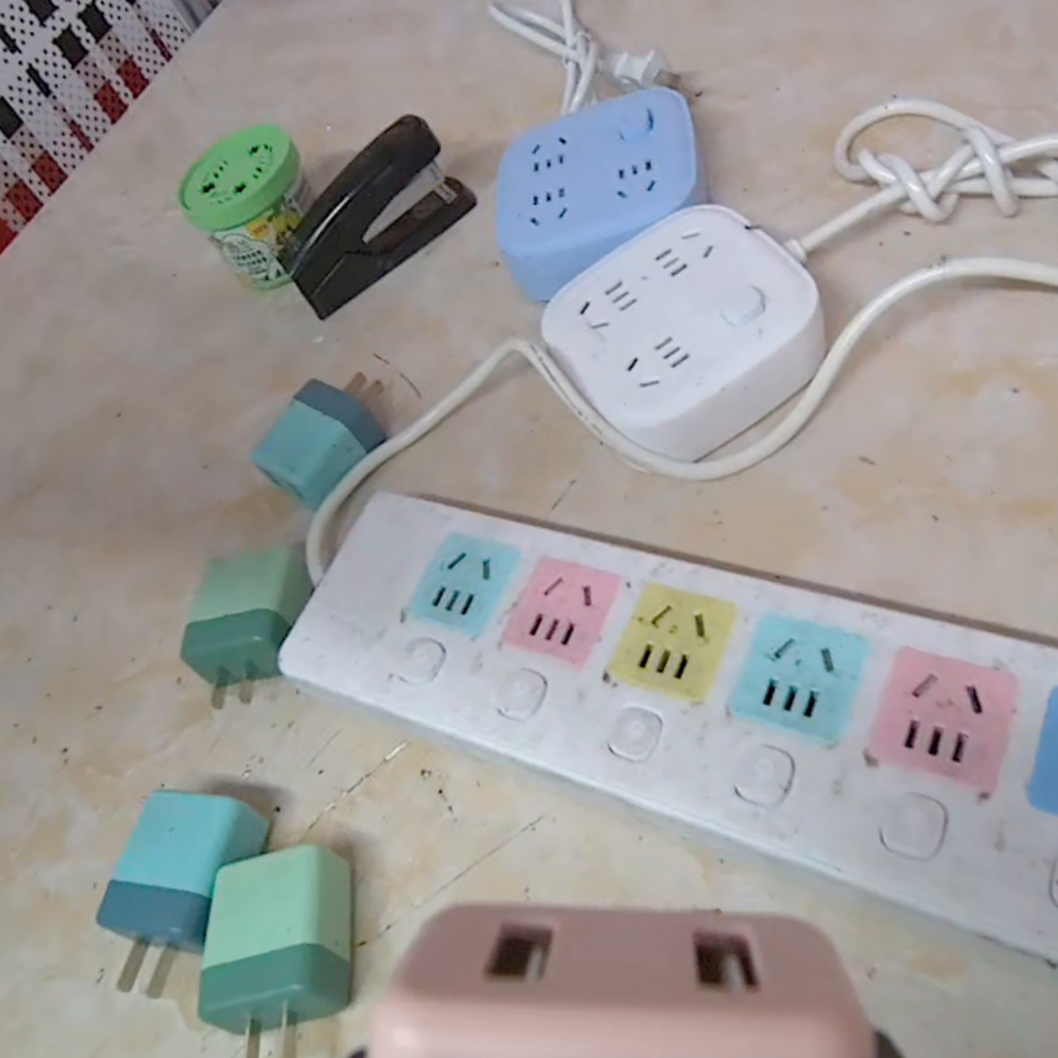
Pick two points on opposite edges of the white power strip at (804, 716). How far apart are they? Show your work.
Real size ≈ 7.8 cm
Edges: (755, 851), (849, 595)
Size in the image = √((849 − 755)² + (851 − 595)²) = 273 px
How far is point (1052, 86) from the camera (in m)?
0.436
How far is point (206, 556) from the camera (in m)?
0.447
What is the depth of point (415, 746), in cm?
35.7
